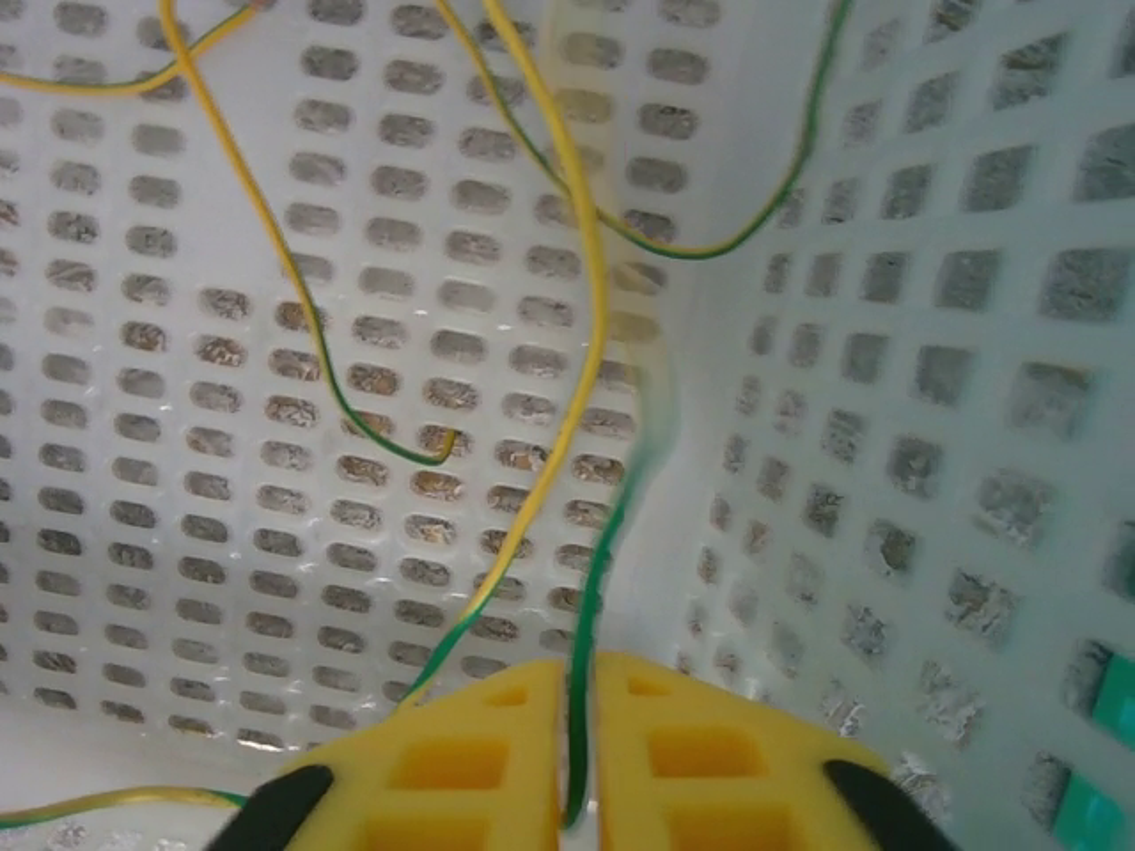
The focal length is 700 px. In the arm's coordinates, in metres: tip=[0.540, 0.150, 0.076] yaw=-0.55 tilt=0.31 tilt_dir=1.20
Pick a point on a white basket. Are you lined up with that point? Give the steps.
White basket: at (923, 408)
Where the gripper would land: (589, 569)
Offset right in the image ≈ 0.040 m
Offset up in the image ≈ 0.038 m
Image right, in the arm's axes = (cos(yaw), sin(yaw)) = (cos(-0.55), sin(-0.55)) = (0.853, -0.523)
Image up, in the arm's axes = (-sin(yaw), cos(yaw)) = (0.523, 0.853)
Move = offset right · image right + offset up · image up = 0.040 · (0.853, -0.523) + 0.038 · (0.523, 0.853) = (0.054, 0.011) m
Goal = tip + move = (0.540, 0.150) + (0.054, 0.011) = (0.594, 0.161) m
Distance to move = √(0.054² + 0.011²) = 0.055 m
Lined up (within 0.02 m)? 0.055 ≥ 0.02, so no
